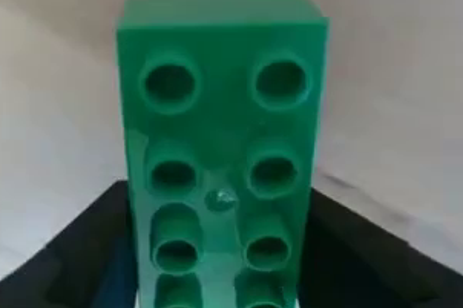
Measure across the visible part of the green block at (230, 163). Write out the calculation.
Real span ≈ 3.0 cm
Opposite edges: (127, 166), (313, 161)
Span in pixels = √((313 - 127)² + (166 - 161)²) = 186 px
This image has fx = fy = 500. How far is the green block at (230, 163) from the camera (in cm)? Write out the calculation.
Depth = focal length · real span / span in pixels = 500 · 3.0 / 186 = 8.1 cm
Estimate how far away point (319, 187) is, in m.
0.119
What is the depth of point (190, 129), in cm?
7.7
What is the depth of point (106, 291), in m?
0.065
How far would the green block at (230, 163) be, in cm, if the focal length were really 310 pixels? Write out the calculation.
Depth = focal length · real span / span in pixels = 310 · 3.0 / 186 = 5.0 cm
